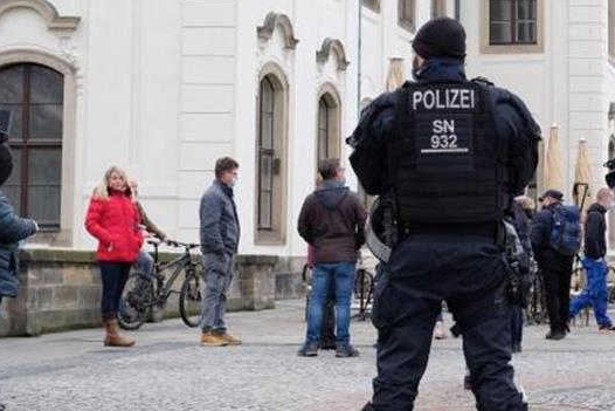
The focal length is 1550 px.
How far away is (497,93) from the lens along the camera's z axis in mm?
6468

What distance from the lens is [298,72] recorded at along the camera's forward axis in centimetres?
2475

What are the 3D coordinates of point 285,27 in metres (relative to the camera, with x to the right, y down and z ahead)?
(-0.33, -2.73, 23.80)

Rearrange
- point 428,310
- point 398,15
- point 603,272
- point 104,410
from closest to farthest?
point 428,310 → point 104,410 → point 603,272 → point 398,15

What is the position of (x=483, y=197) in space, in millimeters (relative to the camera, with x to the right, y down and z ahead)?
(728, -33, 6391)

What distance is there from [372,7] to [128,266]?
50.6 feet

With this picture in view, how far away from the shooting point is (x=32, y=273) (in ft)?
52.3

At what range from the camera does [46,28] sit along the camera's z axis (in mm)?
22321

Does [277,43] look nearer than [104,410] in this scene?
No

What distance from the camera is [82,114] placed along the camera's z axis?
72.8ft

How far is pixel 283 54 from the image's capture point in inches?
945

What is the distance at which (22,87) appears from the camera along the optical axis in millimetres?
22511

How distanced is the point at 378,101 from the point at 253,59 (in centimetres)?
1621

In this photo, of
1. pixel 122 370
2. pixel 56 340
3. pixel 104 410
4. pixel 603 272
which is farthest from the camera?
pixel 603 272

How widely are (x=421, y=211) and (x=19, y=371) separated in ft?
20.7

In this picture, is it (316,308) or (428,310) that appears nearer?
(428,310)

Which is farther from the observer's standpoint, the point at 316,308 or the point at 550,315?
the point at 550,315

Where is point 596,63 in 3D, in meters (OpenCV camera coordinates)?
(6.73, -3.29, 35.65)

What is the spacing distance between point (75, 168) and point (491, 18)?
16504 millimetres

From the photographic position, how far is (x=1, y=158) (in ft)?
22.9

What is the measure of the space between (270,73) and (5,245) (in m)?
14.5

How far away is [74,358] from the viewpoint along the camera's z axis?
43.5 ft

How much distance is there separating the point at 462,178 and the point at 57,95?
16.6 meters
